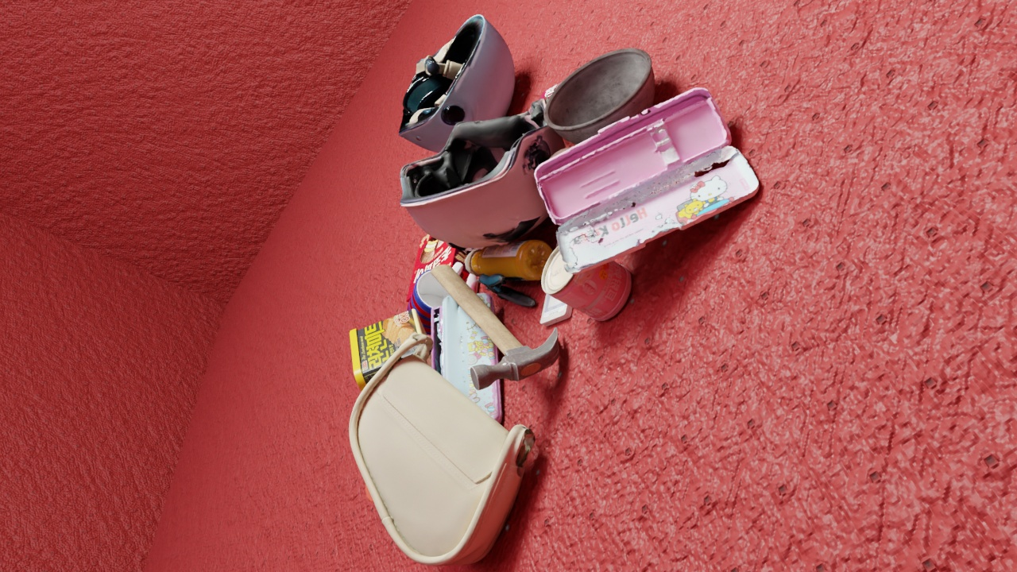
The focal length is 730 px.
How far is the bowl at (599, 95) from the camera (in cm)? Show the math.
Edges: (545, 120), (652, 67)
True size across the view ≈ 14.8 cm
Size in the image = √((652 - 545)² + (120 - 67)²) = 119 px
Distance = focal length × true size / size in the image = 730 × 14.8 / 119 = 90.8 cm
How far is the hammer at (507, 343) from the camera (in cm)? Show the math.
Edges: (437, 265), (485, 388)
True size across the view ≈ 16.9 cm
Size in the image = √((485 - 437)² + (388 - 265)²) = 132 px
Distance = focal length × true size / size in the image = 730 × 16.9 / 132 = 93.5 cm
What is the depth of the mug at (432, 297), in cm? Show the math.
Edges: (460, 263), (423, 326)
True size across the view ≈ 11.4 cm
Size in the image = √((460 - 423)² + (326 - 263)²) = 73 px
Distance = focal length × true size / size in the image = 730 × 11.4 / 73 = 114.0 cm
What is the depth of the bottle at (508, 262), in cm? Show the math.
Edges: (469, 253), (546, 262)
True size across the view ≈ 10.7 cm
Size in the image = √((546 - 469)² + (262 - 253)²) = 78 px
Distance = focal length × true size / size in the image = 730 × 10.7 / 78 = 100.1 cm
